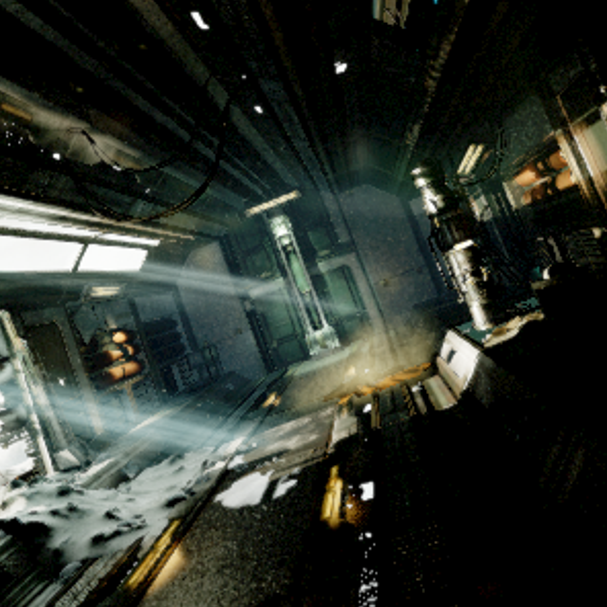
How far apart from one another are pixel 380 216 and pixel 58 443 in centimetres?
1099

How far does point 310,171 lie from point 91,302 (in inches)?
219

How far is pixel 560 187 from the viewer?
8617mm

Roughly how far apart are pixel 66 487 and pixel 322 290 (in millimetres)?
11245

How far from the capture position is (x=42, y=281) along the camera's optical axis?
10875mm

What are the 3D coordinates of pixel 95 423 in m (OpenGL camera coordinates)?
(-3.66, -2.02, -11.70)

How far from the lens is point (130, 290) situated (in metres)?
15.4

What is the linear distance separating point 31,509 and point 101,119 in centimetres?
487

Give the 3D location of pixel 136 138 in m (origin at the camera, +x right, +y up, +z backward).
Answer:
(-2.62, 2.60, -9.85)

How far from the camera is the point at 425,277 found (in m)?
18.3

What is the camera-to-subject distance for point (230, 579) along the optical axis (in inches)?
201

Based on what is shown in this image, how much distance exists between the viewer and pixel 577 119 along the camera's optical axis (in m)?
7.03

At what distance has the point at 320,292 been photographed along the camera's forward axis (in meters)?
18.6

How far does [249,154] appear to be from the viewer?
504 inches

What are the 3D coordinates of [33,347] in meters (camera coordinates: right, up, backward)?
(-4.21, -0.64, -10.20)

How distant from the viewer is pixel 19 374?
33.5ft
